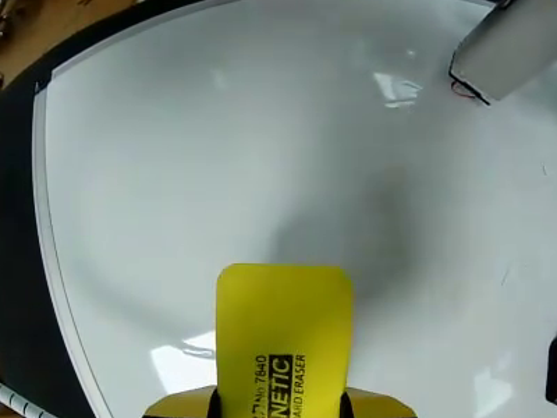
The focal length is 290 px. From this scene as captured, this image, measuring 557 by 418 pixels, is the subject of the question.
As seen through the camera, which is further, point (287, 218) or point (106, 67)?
point (106, 67)

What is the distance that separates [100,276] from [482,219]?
28.6 centimetres

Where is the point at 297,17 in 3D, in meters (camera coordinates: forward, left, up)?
(0.219, -0.016, 0.171)

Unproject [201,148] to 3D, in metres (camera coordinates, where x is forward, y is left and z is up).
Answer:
(0.193, 0.052, 0.042)

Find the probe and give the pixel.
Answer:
[515,42]

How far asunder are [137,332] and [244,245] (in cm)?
9.5

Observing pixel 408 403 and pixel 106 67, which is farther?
pixel 106 67

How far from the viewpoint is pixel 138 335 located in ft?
0.55

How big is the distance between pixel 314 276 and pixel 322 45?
7.86 inches

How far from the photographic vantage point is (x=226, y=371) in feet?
0.27

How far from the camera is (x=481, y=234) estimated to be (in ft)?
0.61

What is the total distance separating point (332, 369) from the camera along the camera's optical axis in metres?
0.08

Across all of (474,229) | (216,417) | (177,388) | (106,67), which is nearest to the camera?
(216,417)

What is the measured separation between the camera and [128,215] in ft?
0.60

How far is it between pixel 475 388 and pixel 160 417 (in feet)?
0.76

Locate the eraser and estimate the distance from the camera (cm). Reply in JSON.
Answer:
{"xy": [283, 397], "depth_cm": 8.2}

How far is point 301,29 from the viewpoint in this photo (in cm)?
21.6

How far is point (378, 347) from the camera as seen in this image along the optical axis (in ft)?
0.56

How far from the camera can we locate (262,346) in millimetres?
86
